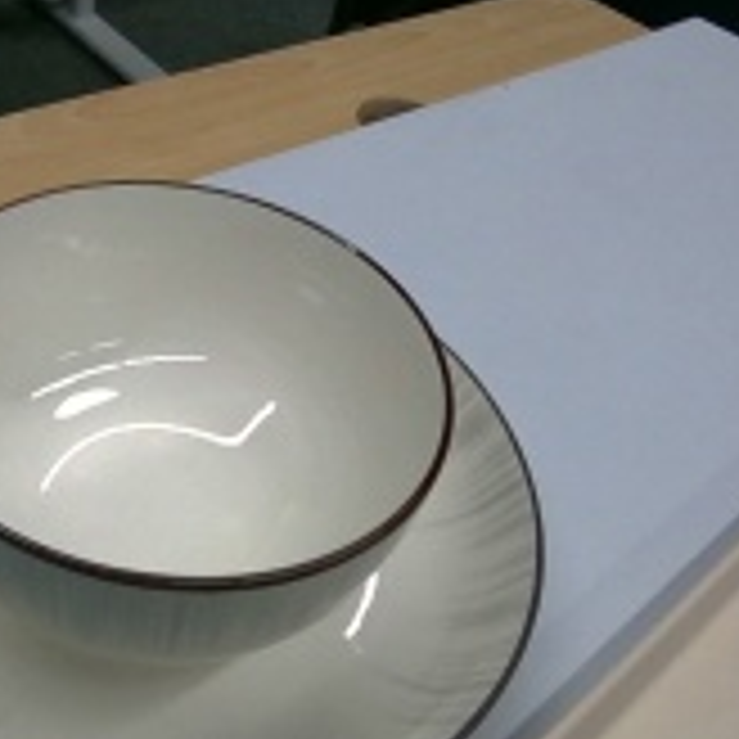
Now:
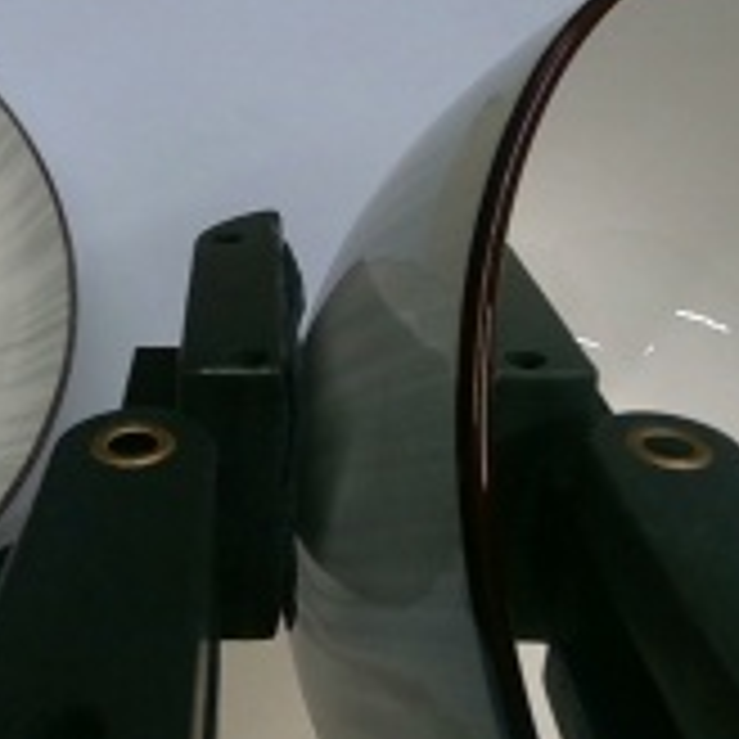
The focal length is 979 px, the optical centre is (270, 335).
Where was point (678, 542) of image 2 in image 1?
on the gripper
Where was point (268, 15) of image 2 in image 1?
[557, 253]
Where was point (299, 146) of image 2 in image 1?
[621, 349]
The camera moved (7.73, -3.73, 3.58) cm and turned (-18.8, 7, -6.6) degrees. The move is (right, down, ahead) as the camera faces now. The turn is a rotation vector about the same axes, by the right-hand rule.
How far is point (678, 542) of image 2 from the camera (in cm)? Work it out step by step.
In image 1: it moves with the camera, so can't triangulate
Estimated depth: about 6.4 cm
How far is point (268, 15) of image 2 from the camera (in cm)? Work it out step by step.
In image 1: (557, 253)
Lens distortion: small
With the camera's turn undone = (557, 253) rotated by (18.8, -7, 6.6) degrees = (475, -54)
Disparity in x = 475 - 268 = 207 px
Pixels from centre = 475 - 270 = 205 px
Depth = (focal length * move right - pixels from centre * move ahead) / disparity = (979 * 7.73 - 205 * 3.58) / 207 = (7567.67 - 733.9) / 207 = 6833.77 / 207 = 33.0 cm
